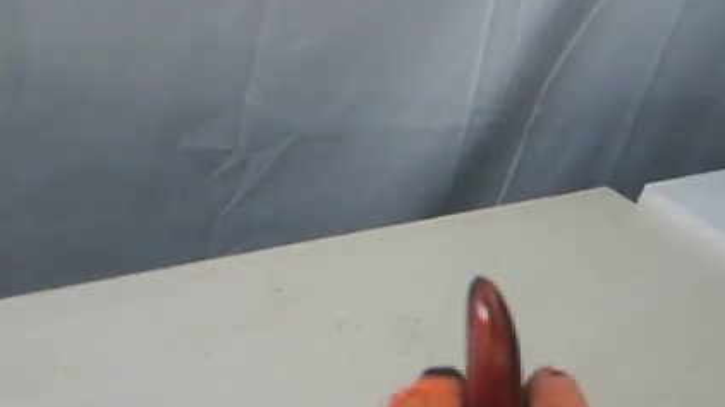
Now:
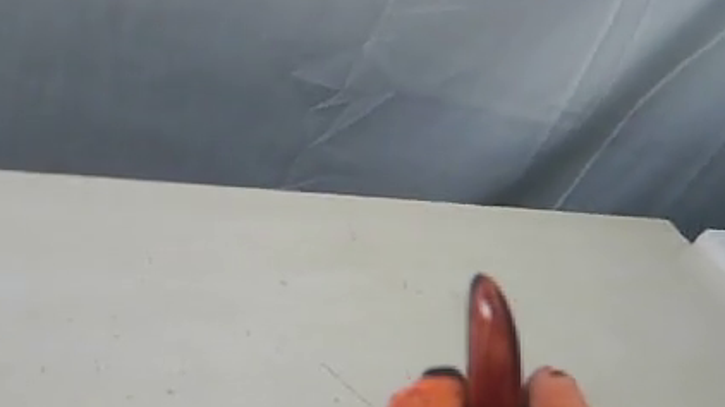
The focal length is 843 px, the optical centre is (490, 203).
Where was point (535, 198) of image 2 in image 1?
[475, 199]
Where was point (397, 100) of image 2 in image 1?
[300, 143]
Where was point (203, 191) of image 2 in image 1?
[104, 287]
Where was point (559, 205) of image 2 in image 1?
[501, 199]
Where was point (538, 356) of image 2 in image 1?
hidden
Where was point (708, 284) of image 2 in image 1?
[662, 237]
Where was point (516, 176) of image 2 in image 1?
[446, 183]
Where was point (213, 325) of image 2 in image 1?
out of view
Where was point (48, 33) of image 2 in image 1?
out of view
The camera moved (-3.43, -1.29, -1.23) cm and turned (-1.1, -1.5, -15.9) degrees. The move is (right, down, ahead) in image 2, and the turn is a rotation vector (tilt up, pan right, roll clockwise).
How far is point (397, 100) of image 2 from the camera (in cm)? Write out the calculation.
Same point in image 1: (300, 143)
Lens distortion: small
Corrected for the turn = (300, 143) rotated by (1.1, 1.5, 15.9) degrees = (348, 81)
Shift in x = 348 - 397 = -49 px
Pixels from centre = 348 - 490 = -142 px
Depth = (focal length × move right - pixels from centre × move ahead) / shift = (843 × (-3.43) - (-142) × (-1.23)) / (-49) = (-2891.49 - 174.66) / (-49) = -3066.15 / (-49) = 62.6 cm
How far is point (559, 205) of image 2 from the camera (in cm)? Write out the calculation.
Same point in image 1: (501, 199)
Lens distortion: small
Corrected for the turn = (501, 199) rotated by (1.1, 1.5, 15.9) degrees = (526, 189)
Shift in x = 526 - 559 = -33 px
Pixels from centre = 526 - 490 = 36 px
Depth = (focal length × move right - pixels from centre × move ahead) / shift = (843 × (-3.43) - 36 × (-1.23)) / (-33) = (-2891.49 - (-44.28)) / (-33) = -2847.21 / (-33) = 86.3 cm
